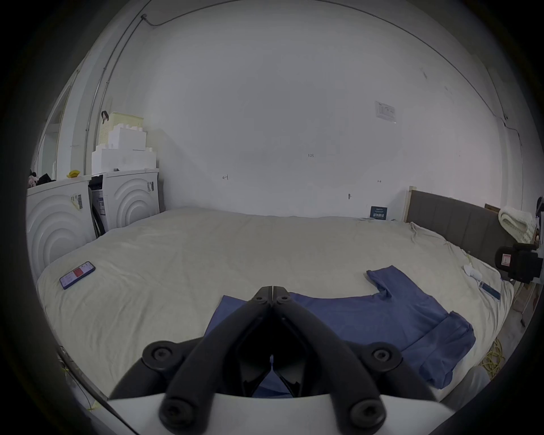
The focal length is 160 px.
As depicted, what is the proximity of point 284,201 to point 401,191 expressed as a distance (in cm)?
106.5

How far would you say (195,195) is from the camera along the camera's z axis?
4.051 ft

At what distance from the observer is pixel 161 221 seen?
809mm

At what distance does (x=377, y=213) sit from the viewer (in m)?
1.18

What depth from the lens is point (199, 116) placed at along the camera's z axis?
1056mm

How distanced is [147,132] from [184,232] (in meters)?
1.27

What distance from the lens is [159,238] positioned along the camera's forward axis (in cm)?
59.5

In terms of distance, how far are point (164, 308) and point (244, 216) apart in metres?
0.83

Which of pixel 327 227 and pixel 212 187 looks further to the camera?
pixel 212 187

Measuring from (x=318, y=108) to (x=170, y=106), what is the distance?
1291 mm

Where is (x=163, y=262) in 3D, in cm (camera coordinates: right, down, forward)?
(-36.0, 14.7, 43.7)

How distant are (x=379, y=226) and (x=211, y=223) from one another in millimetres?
1083

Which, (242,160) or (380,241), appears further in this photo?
(242,160)

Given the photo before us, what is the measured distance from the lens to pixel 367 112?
3.177 feet

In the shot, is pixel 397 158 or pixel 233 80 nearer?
pixel 233 80

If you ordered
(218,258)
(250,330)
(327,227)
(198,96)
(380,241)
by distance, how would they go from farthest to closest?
(198,96) → (327,227) → (380,241) → (218,258) → (250,330)

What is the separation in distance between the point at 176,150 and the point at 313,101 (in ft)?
3.88

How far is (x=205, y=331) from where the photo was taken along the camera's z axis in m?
0.24

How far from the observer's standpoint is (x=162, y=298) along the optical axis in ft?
0.99

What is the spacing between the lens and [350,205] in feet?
3.88

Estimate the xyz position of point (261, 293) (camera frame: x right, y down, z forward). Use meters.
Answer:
(-0.008, 0.051, 0.100)

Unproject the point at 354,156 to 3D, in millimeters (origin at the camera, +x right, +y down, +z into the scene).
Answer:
(634, -479, 1083)

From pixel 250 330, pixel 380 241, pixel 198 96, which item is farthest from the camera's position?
pixel 198 96
